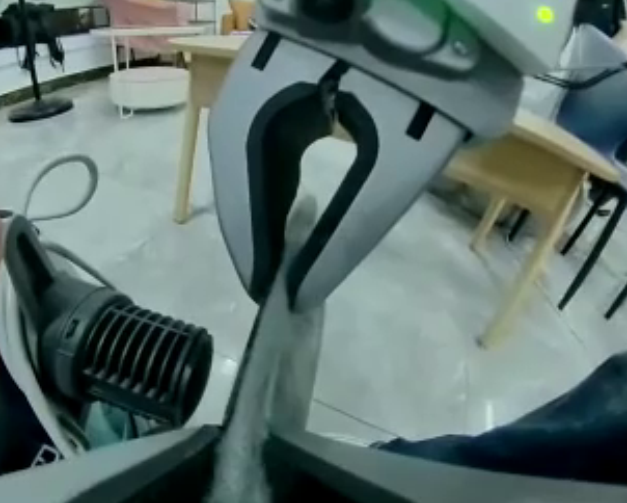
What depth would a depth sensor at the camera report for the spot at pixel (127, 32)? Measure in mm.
1118 millimetres
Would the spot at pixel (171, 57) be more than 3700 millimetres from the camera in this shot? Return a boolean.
false
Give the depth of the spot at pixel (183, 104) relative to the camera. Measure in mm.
1684 millimetres
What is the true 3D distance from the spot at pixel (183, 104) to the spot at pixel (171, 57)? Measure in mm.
1404 millimetres
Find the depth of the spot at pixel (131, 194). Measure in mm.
895 millimetres
